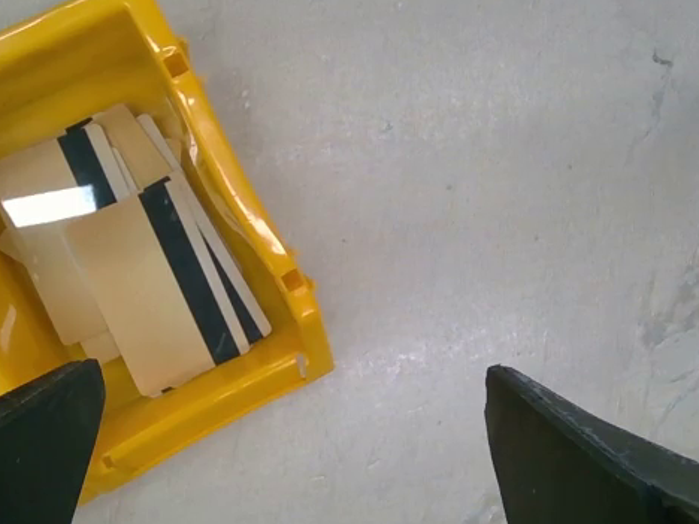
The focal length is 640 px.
Is point column 456, row 297 at a shallower depth than point column 136, row 472? (Y/N) -> N
Determine the additional camera distance of point column 241, row 506 over point column 99, row 164. Use a full sentence. -> The range offset of point column 241, row 506 beyond point column 99, row 164 is 0.054 metres.
Work out how far point column 241, row 45 is from the camera's viewpoint. Use a full sentence. -> The camera sees point column 241, row 45 at a depth of 0.303 metres.
Need depth of point column 253, row 90 from the camera. Use a full sentence. -> The range from the camera to point column 253, row 90 is 0.307 metres.
How far is point column 459, row 124 from where the picture was taken? Use a full sentence. -> From the viewpoint of this photo, point column 459, row 124 is 0.331 metres away.
